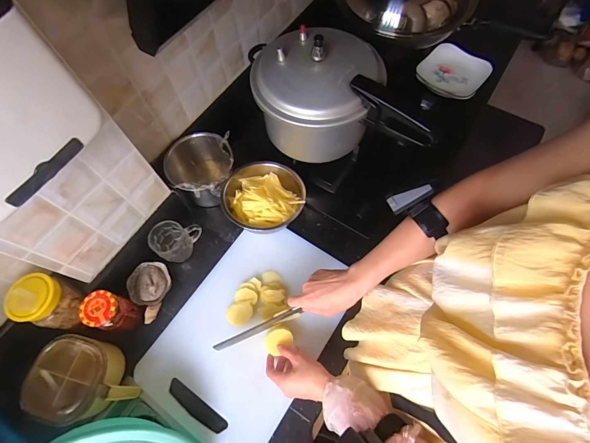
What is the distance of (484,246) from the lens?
29.1 centimetres

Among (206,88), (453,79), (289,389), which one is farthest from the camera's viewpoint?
(453,79)

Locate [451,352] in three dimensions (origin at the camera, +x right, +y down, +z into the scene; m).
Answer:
(0.149, 0.124, 0.296)

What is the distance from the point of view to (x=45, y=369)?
1.909ft

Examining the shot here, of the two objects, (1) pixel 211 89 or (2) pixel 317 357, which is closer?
(2) pixel 317 357

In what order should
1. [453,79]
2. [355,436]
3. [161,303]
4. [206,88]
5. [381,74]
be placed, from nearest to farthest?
1. [355,436]
2. [381,74]
3. [161,303]
4. [206,88]
5. [453,79]

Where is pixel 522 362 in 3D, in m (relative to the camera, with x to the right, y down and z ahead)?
(0.173, 0.106, 0.236)

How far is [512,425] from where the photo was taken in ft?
0.762

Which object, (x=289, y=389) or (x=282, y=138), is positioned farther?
(x=282, y=138)

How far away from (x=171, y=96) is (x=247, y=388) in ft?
2.055

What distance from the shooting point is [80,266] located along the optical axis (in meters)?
0.576

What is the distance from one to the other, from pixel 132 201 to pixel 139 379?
351 millimetres

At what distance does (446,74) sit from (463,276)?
2.678 feet

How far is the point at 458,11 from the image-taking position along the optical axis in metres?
0.826

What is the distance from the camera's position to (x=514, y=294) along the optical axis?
0.856 ft

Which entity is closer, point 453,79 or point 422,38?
point 422,38

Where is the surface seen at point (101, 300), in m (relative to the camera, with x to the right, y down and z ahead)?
(-0.363, 0.148, 0.584)

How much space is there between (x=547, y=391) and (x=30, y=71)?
0.511m

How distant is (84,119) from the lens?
0.366 m

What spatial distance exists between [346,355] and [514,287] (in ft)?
1.269

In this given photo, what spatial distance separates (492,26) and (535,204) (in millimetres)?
749

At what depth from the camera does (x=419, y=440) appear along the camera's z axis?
43.0 centimetres

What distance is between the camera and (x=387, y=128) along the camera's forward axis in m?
0.607
